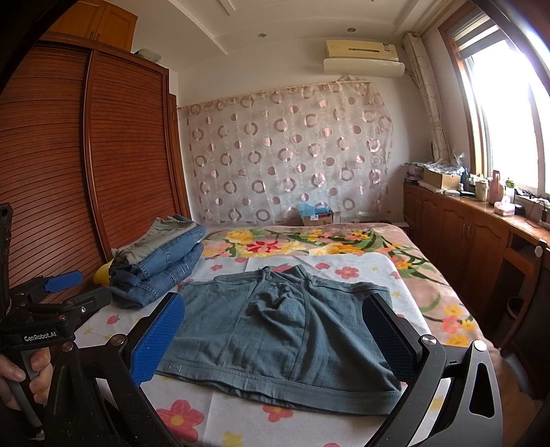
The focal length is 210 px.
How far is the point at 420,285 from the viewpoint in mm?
694

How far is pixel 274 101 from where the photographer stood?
201.1 cm

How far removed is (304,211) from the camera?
2.262 metres

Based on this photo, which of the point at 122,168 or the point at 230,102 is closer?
the point at 122,168

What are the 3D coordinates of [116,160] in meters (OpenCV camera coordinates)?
(-0.891, -0.422, 0.904)

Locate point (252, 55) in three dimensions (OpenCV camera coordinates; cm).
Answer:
(-27.4, -209.9, 185.2)

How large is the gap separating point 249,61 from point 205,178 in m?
1.545

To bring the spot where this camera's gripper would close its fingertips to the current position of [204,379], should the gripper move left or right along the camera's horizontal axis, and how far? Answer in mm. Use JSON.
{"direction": "left", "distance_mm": 86}

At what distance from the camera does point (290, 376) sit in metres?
0.211

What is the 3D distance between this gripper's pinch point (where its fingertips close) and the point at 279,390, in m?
0.146

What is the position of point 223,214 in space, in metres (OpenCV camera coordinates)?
(-0.644, -0.260, 2.558)

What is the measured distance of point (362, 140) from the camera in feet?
6.618

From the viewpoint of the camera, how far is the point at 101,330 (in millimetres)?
279

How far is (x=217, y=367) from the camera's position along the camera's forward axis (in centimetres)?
22.4

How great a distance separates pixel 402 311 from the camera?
0.289m

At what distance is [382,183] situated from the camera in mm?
2135

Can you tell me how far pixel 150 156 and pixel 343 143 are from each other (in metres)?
1.846

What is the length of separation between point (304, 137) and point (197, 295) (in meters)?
2.123

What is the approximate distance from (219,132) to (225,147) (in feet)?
0.648

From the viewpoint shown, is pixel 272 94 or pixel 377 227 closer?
pixel 377 227

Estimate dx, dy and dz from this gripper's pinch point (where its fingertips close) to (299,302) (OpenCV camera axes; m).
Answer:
(0.039, 0.078, 0.225)

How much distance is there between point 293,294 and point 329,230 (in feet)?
3.978

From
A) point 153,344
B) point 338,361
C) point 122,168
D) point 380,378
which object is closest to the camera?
point 153,344

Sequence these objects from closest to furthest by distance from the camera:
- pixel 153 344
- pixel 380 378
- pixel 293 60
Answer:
pixel 153 344
pixel 380 378
pixel 293 60

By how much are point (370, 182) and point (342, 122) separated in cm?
72.2

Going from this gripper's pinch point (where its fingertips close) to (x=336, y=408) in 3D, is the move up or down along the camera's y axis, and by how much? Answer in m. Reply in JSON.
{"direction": "down", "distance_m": 0.138}

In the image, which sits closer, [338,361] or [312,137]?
[338,361]
